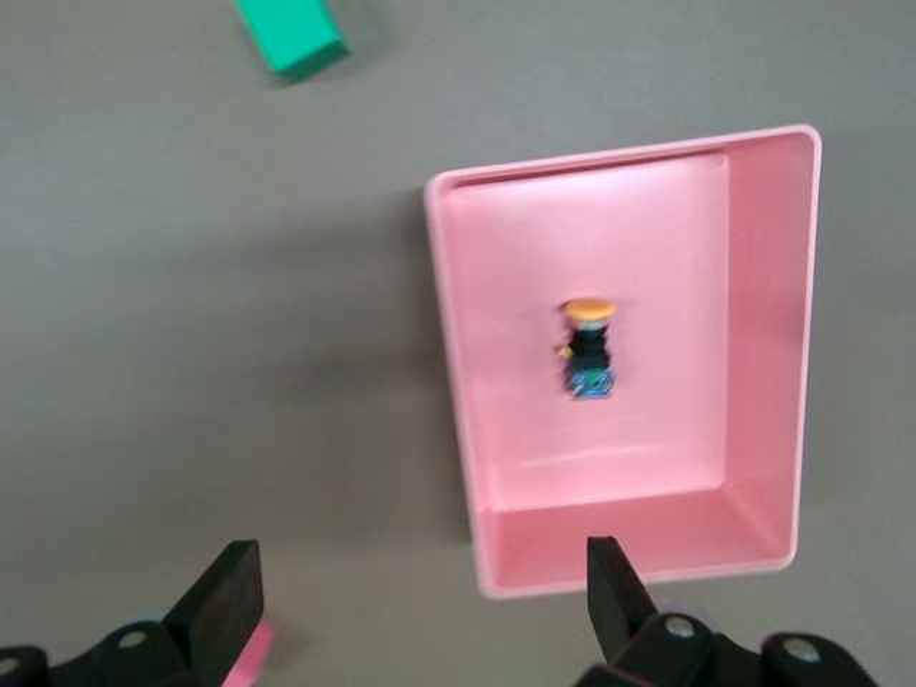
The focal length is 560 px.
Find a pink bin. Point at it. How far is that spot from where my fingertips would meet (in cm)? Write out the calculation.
Where the fingertips would meet: at (425, 547), depth ≈ 16.4 cm
Pink bin: at (692, 232), depth ≈ 44.9 cm
Forward = object depth - fingertip depth = 44.9 - 16.4 = 28.5 cm
Right of the fingertips ≈ 19.8 cm
Down from the fingertips ≈ -15.2 cm
Total distance = √(forward² + right² + down²) = √(28.5² + 19.8² + (-15.2)²) = 37.9 cm
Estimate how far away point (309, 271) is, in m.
0.464
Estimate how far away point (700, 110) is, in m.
0.423
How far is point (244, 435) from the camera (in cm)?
50.9
